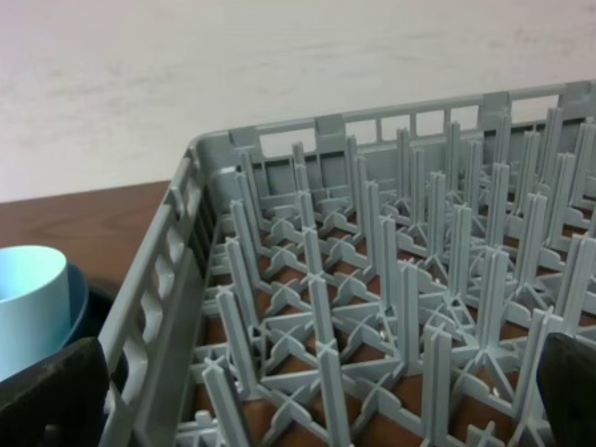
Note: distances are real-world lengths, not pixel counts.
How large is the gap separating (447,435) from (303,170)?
0.297 meters

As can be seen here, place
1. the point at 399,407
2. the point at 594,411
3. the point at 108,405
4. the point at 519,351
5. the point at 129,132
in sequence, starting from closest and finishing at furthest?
1. the point at 594,411
2. the point at 108,405
3. the point at 399,407
4. the point at 519,351
5. the point at 129,132

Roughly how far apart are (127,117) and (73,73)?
7.9 cm

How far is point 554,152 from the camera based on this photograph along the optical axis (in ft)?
1.467

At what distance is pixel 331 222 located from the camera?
448 mm

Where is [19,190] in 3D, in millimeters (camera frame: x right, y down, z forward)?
(-397, -47, 631)

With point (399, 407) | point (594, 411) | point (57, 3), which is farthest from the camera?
point (57, 3)

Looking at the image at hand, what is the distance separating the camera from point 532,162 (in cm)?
41.8

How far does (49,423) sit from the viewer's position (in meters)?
0.081

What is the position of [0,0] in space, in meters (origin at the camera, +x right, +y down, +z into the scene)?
(-0.344, -0.259, 0.508)

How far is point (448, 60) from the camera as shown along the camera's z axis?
0.550 meters

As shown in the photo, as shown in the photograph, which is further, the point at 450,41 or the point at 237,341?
the point at 450,41

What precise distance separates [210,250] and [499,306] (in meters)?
0.257

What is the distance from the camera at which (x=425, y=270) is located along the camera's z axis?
1.198 feet

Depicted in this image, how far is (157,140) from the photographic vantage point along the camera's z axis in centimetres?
59.7

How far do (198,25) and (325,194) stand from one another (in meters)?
0.261

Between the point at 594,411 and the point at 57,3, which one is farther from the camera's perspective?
the point at 57,3

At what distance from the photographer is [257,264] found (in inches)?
15.31

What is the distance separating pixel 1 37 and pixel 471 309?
0.604m

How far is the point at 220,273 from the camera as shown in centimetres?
40.0

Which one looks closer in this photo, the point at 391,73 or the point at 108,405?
the point at 108,405

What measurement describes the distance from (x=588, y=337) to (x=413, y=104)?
27.8cm

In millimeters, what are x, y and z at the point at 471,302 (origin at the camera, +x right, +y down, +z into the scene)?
(131, 60, 320)
